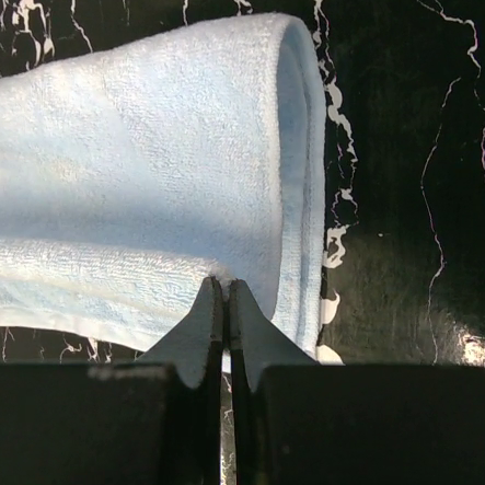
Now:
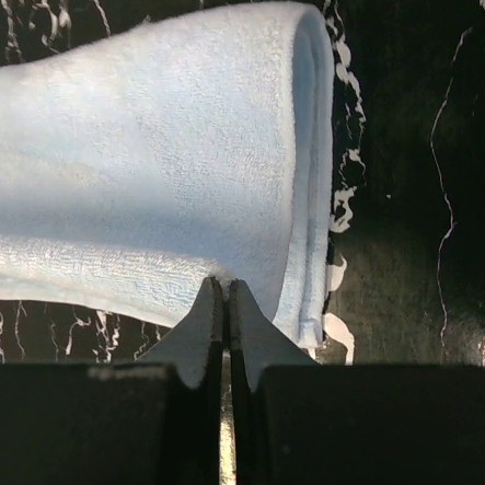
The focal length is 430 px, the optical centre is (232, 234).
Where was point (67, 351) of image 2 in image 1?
hidden
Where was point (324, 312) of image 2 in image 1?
[318, 344]
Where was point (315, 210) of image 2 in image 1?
[309, 247]
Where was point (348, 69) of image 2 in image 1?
[340, 111]
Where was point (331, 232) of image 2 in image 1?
[324, 268]
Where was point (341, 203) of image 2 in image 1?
[333, 240]
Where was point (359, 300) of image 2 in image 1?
[352, 333]
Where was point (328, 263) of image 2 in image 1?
[322, 297]
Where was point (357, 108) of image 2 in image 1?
[349, 149]
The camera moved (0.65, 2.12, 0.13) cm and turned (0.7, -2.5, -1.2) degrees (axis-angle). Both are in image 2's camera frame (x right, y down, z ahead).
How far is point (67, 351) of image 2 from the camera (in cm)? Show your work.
Same point in image 1: hidden, so can't triangulate
Depth ≈ 34.7 cm
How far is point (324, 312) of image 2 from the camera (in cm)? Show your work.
Same point in image 1: (318, 344)
Lens distortion: small
Without the rotation = (318, 344) rotated by (-0.7, 2.5, 1.2) degrees = (336, 353)
Disparity in y = 353 - 312 = 41 px
Pixels from centre = 353 - 234 = 119 px
Depth = (focal length · move down - pixels from centre · move ahead) / disparity = (430 · 2.12 - 119 · 0.13) / 41 = (911.6 - 15.47) / 41 = 896.13 / 41 = 21.9 cm
